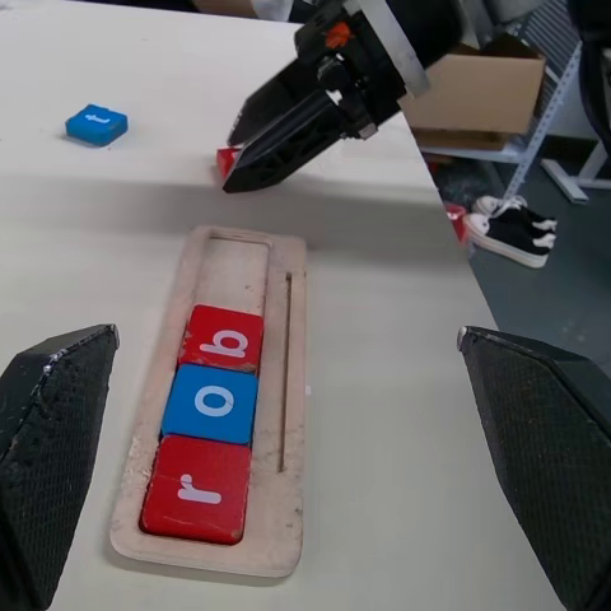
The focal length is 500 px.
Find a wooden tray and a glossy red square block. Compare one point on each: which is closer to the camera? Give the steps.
Wooden tray: at (241, 270), depth ≈ 24.6 cm
Glossy red square block: at (199, 483), depth ≈ 16.1 cm
Compare the depths: 16.1 < 24.6
Closer: glossy red square block
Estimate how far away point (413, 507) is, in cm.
17.2
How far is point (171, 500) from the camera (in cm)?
15.6
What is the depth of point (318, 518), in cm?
16.6
